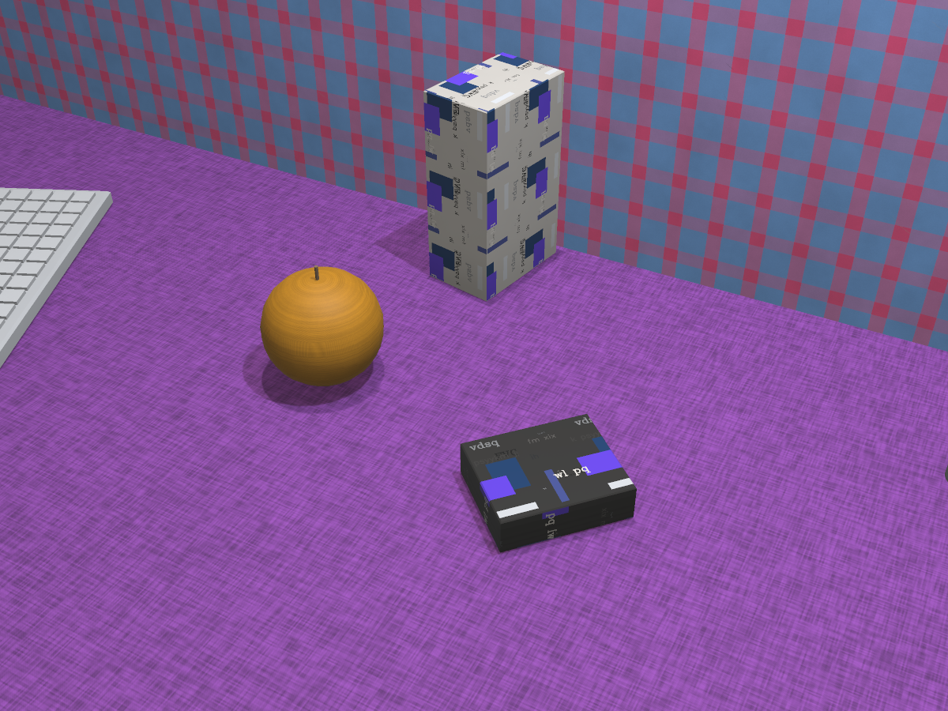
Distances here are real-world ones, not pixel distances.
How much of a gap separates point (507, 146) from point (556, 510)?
0.284m

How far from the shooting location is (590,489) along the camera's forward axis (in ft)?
2.109

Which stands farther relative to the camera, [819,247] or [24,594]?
[819,247]

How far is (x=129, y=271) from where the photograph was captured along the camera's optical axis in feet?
2.884

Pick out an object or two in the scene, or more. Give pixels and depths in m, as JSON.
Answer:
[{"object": "box", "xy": [546, 482], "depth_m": 0.648}]

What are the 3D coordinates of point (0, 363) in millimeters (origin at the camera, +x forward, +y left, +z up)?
(776, 337, -5)

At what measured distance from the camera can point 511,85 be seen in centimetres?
78.1

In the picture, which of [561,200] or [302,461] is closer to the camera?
[302,461]

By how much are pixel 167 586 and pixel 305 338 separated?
0.595 feet

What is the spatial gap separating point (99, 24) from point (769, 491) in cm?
97.3

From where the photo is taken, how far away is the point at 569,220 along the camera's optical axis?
1095mm

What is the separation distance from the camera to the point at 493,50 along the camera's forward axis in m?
1.031

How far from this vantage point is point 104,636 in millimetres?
591

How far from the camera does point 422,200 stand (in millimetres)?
1174

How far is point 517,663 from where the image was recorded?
22.66 inches

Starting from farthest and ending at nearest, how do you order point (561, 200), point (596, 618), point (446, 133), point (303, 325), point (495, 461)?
point (561, 200) → point (446, 133) → point (303, 325) → point (495, 461) → point (596, 618)

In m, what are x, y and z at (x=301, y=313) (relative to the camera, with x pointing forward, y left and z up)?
(0.712, 0.113, 0.028)

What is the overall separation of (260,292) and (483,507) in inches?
11.84
